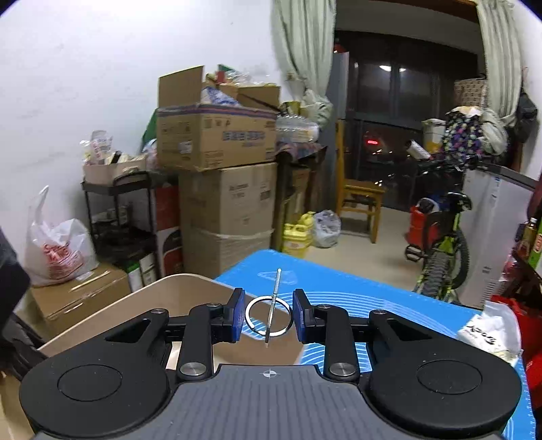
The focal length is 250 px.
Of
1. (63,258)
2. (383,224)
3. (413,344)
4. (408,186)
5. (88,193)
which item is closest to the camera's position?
(413,344)

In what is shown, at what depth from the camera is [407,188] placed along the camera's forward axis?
107.41 inches

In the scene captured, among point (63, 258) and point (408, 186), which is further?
point (408, 186)

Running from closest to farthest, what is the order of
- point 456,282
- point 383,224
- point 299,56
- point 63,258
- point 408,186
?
point 63,258 < point 456,282 < point 299,56 < point 383,224 < point 408,186

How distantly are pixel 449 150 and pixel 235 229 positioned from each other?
1.701m

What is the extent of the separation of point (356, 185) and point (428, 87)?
1814 mm

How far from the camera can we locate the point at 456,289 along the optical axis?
121.1cm

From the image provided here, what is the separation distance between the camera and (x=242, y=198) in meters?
1.023

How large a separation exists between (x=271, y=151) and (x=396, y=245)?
1.413 m

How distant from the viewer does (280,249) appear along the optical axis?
1528 mm

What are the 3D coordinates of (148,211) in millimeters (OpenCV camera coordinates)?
(-514, -114, 990)

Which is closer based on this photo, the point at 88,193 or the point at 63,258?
the point at 63,258

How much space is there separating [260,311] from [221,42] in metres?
1.979

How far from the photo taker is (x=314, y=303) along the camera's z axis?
1.557ft

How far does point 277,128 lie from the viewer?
1.127m

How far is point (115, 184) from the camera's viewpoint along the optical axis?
78.9cm

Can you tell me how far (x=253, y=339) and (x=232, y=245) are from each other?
77.4cm

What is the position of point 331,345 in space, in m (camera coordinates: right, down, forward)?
(0.019, 0.032, 0.070)

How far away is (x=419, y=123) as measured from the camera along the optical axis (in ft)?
7.739

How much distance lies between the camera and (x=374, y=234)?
1.937 m

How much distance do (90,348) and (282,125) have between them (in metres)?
1.239

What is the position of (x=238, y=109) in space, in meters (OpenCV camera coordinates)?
(-0.114, -0.479, 0.852)

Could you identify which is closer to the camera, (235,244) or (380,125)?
(235,244)
